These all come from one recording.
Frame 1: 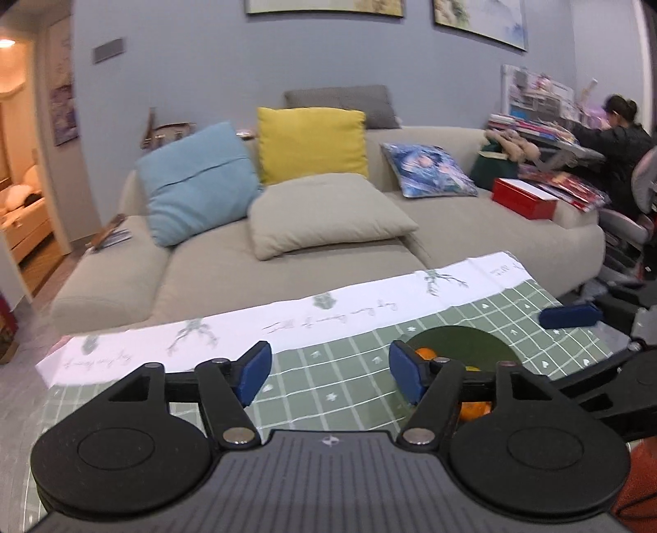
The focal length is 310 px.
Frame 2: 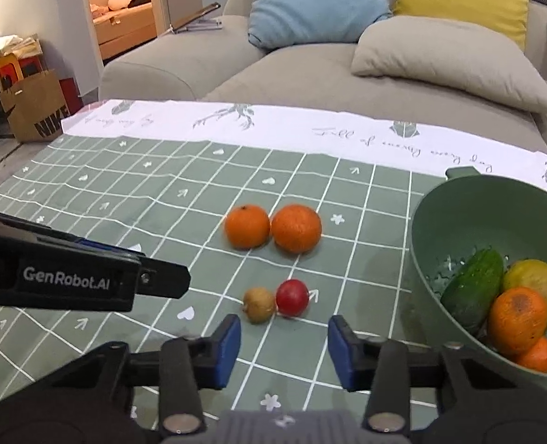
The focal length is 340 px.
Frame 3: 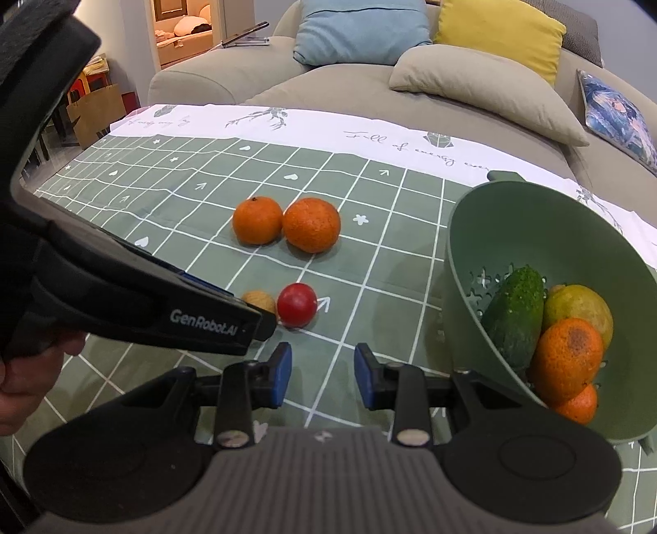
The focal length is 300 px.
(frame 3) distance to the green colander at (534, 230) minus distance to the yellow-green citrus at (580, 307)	6.4cm
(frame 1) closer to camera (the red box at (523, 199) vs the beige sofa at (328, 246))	the beige sofa
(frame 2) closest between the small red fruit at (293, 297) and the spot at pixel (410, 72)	the small red fruit at (293, 297)
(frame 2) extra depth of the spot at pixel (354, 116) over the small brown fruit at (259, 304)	28.3cm
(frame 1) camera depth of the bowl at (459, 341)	44.5cm
